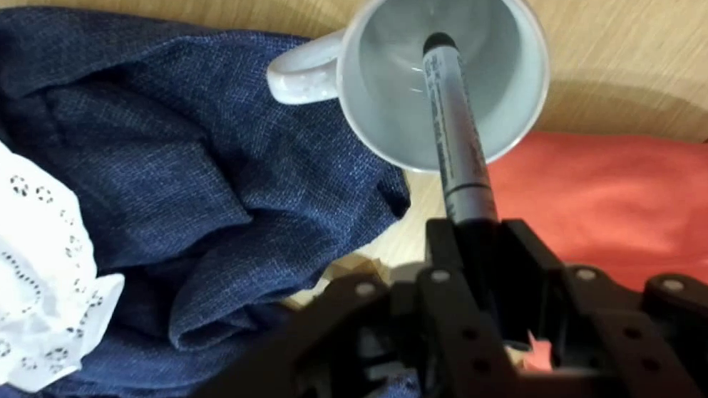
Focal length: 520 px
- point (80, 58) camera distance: 311mm.
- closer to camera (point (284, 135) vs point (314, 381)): Point (314, 381).
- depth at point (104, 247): 356mm.
